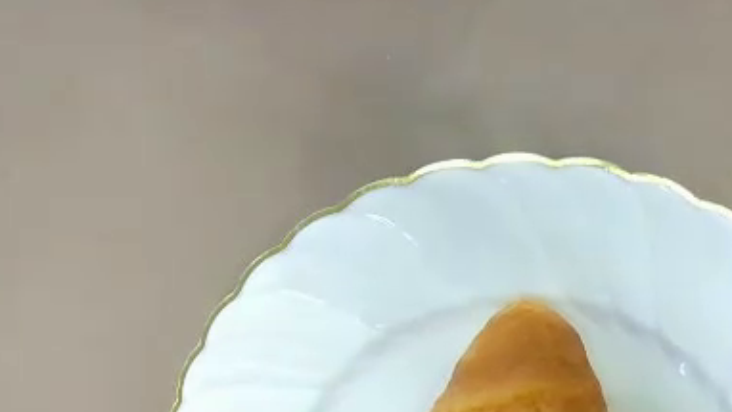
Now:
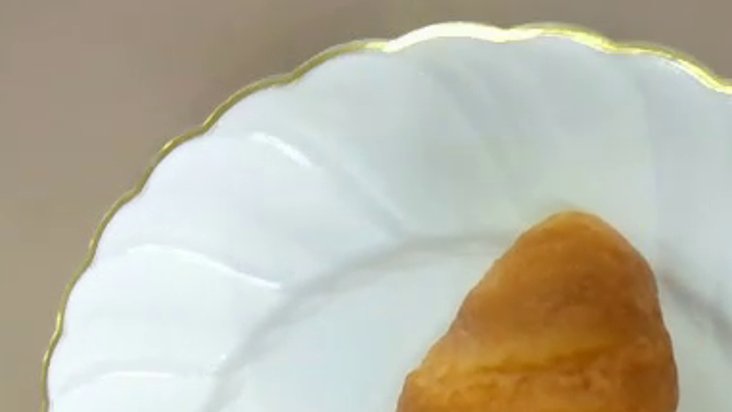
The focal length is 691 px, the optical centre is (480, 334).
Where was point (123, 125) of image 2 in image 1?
[259, 194]
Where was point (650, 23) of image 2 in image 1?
[655, 151]
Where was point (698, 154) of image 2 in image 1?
[682, 248]
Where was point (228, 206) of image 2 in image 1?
[347, 265]
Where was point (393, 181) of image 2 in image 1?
[469, 256]
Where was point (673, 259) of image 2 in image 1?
[662, 321]
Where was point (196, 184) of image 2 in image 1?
[324, 247]
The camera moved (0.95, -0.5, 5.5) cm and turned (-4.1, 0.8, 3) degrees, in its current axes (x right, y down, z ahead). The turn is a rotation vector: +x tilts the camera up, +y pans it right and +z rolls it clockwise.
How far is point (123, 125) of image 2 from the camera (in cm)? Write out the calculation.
Same point in image 1: (259, 194)
Lens distortion: too large to triangulate
Estimated depth ≈ 13.7 cm
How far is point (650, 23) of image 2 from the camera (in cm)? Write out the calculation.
Same point in image 1: (655, 151)
Lens distortion: too large to triangulate
Estimated depth ≈ 12.5 cm
